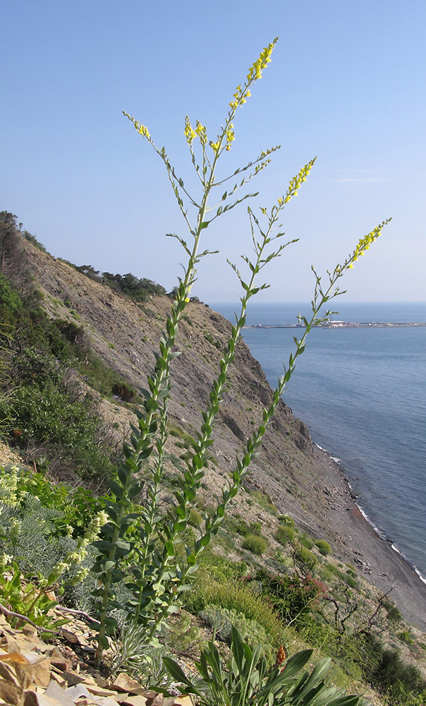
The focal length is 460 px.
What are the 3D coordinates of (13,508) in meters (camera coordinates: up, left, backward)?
(-1.13, 1.45, -3.34)

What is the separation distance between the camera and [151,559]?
8.88 feet

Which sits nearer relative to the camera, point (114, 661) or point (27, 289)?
point (114, 661)

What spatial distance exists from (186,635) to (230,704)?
1.16m

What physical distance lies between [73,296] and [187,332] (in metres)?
12.6

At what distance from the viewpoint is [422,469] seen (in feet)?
127

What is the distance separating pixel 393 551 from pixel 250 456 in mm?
30276

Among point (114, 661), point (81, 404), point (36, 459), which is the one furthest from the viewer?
point (81, 404)

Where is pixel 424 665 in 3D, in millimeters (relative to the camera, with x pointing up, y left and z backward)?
(-8591, -5815, -12656)

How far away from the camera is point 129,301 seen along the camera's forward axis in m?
33.6

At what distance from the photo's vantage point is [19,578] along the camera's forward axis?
8.09 ft

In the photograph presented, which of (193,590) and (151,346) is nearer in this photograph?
(193,590)

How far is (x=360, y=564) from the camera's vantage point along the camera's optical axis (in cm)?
2522

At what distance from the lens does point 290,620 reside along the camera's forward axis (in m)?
6.21

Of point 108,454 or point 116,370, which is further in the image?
point 116,370

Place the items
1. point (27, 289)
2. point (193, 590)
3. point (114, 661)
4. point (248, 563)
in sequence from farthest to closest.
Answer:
point (27, 289) > point (248, 563) > point (193, 590) > point (114, 661)

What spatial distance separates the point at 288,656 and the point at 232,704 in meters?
2.09

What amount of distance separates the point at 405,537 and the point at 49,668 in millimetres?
32405

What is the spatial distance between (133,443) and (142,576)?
703 millimetres

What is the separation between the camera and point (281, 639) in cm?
445

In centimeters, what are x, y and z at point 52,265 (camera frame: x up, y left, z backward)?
(518, 947, -2714)

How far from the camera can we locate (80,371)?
1466 centimetres

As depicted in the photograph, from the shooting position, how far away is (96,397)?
12914mm
